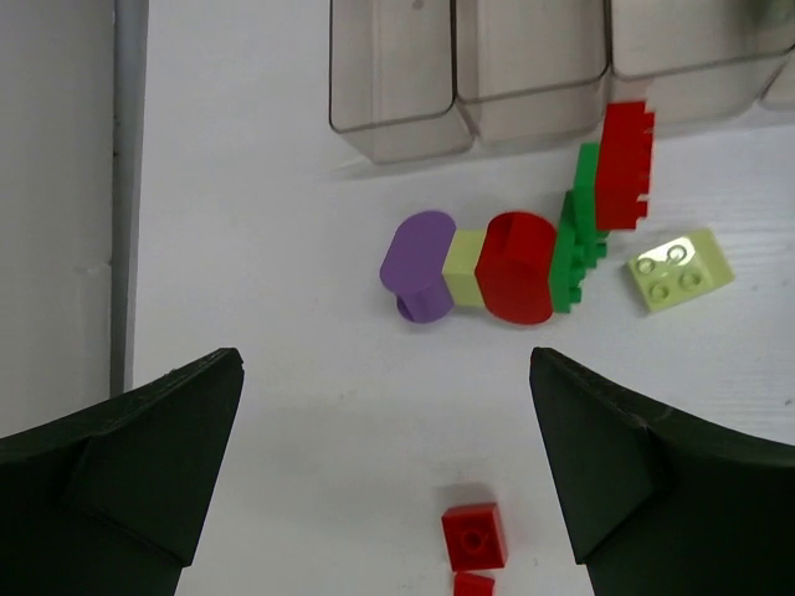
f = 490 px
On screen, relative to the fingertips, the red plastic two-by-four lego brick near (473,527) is lower.
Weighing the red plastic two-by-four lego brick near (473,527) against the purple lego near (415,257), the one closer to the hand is the purple lego.
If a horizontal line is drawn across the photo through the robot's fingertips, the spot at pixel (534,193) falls above it.
